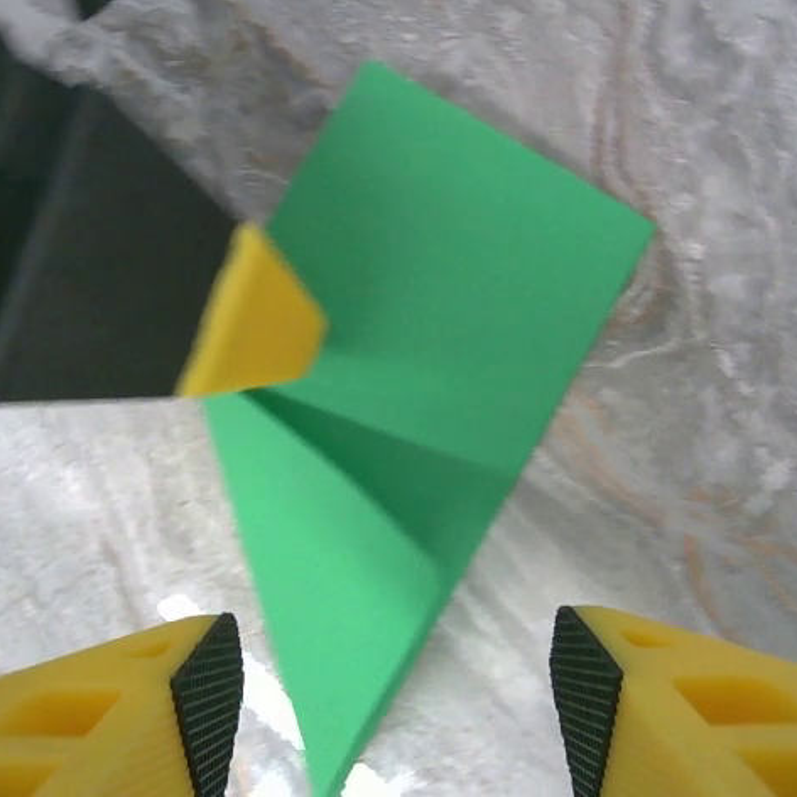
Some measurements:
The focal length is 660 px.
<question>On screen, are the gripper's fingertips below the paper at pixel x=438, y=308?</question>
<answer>yes</answer>
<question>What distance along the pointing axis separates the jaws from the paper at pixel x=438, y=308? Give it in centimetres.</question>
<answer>~13.1 centimetres</answer>
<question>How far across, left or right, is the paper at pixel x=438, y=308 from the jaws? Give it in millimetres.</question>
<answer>right by 15 millimetres</answer>
